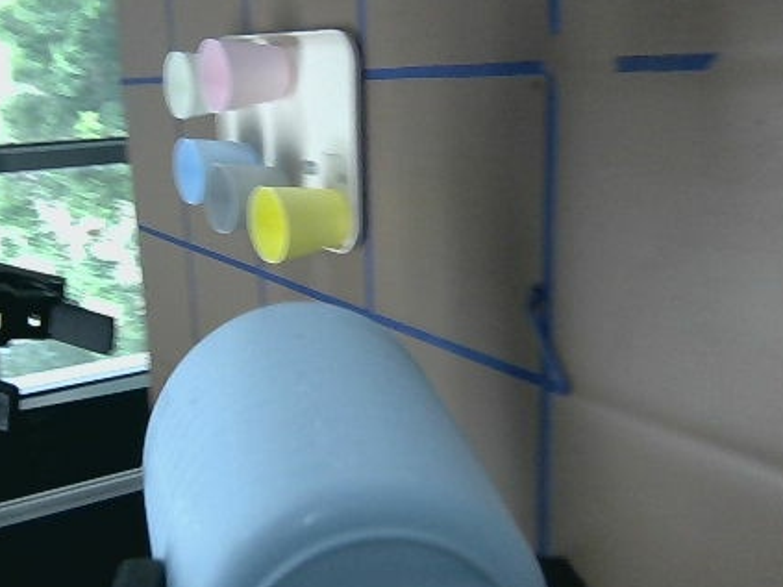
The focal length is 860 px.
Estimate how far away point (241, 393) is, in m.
0.154
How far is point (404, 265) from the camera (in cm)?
80.9
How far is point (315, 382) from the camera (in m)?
0.153
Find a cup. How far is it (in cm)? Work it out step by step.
Position in the image: (297, 223)
Edges: (248, 224), (352, 224)
Apparent span = 352 − 248 = 104 px
Real span ≈ 10.8 cm
Distance from the camera = focal length × real span / apparent span = 860 × 10.8 / 104 = 89.3 cm
